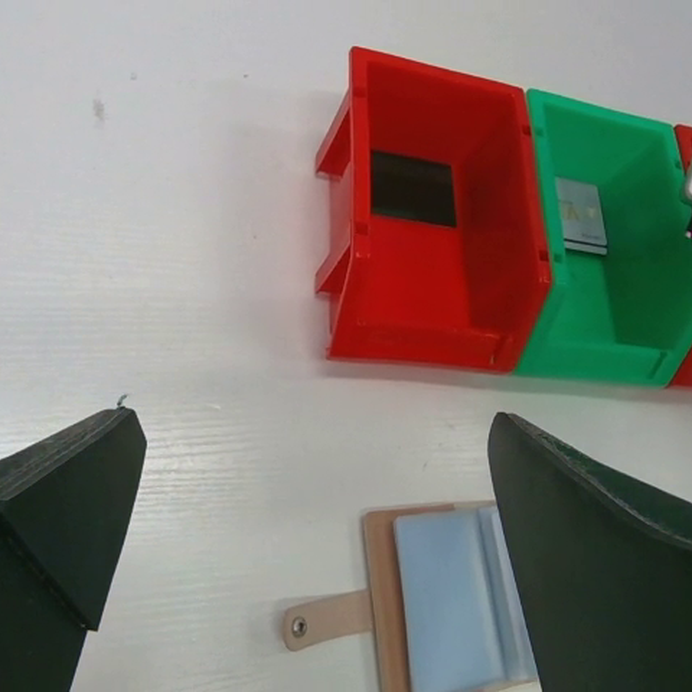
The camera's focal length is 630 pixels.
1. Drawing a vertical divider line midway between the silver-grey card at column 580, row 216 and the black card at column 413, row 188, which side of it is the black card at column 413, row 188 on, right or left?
left
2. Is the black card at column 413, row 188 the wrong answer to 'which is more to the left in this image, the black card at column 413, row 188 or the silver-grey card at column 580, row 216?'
no
